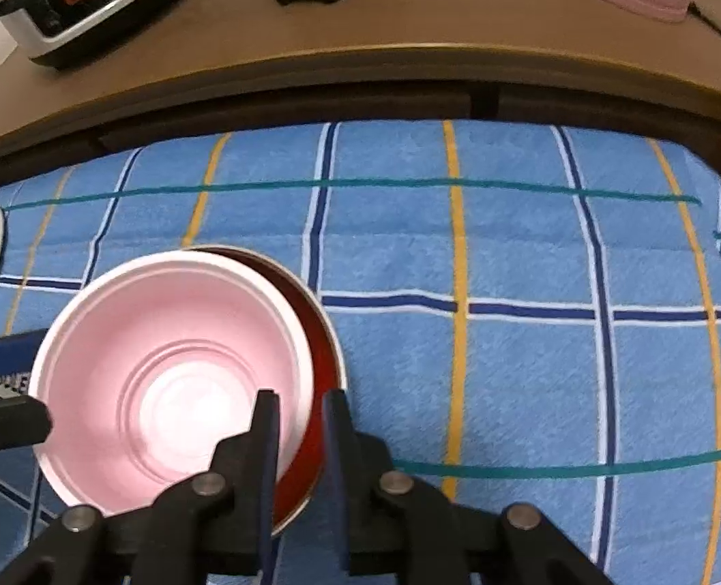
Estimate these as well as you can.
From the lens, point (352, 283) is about 21.3 centimeters away.
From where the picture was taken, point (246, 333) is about 17.2 centimeters away.
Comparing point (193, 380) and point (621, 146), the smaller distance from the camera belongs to point (193, 380).
